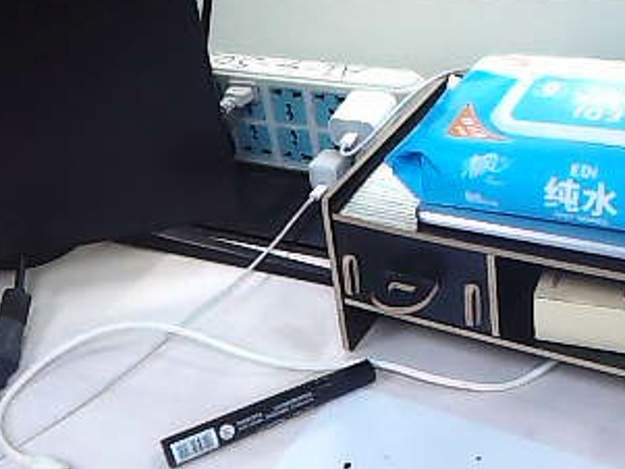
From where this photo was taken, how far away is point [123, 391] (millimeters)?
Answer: 630 mm.
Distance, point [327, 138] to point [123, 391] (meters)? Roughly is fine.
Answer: 0.29 m.
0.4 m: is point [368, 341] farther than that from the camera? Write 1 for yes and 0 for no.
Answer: 1
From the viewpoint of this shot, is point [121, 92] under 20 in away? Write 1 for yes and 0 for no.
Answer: 0
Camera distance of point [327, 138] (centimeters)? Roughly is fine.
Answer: 81 cm.
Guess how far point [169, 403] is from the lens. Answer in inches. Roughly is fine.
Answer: 24 in.
